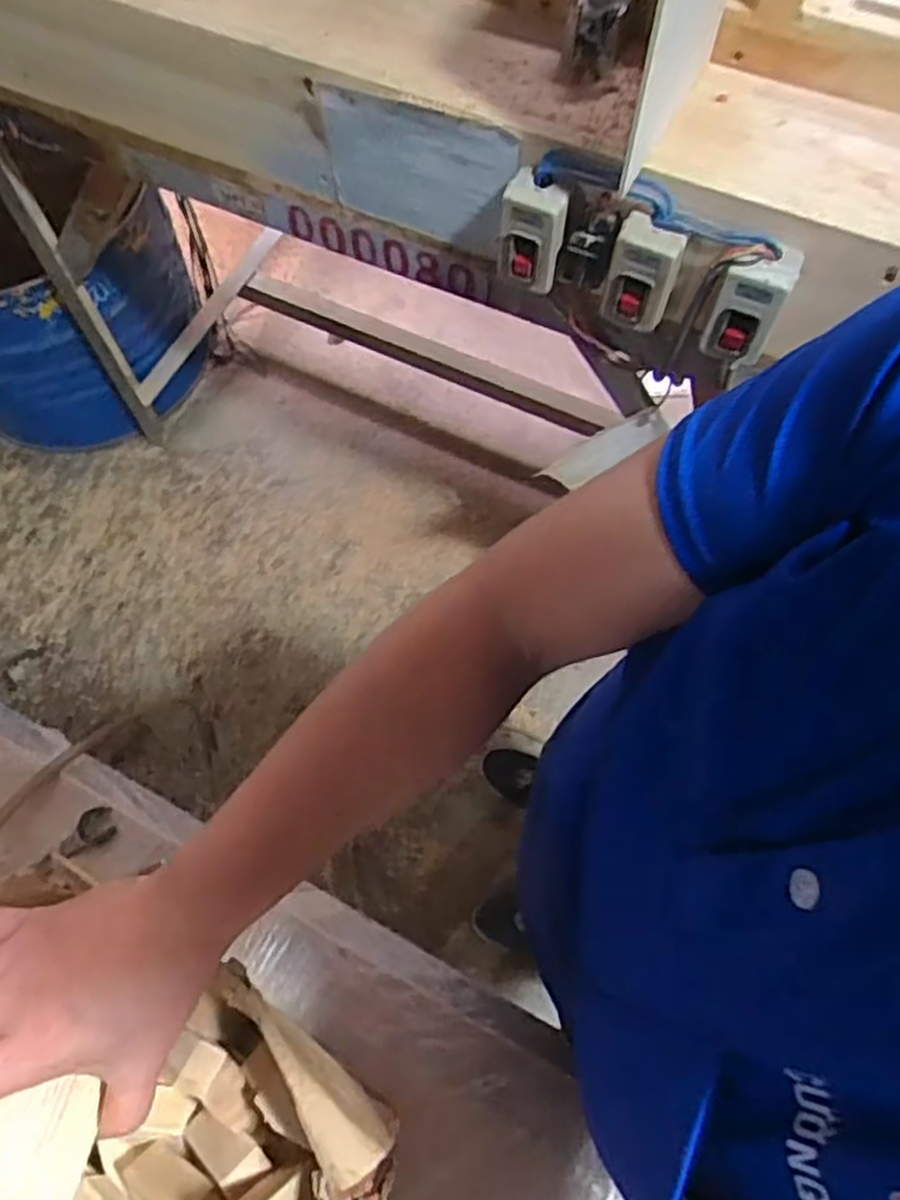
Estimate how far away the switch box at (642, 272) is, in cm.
72.0
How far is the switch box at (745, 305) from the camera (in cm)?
69.6
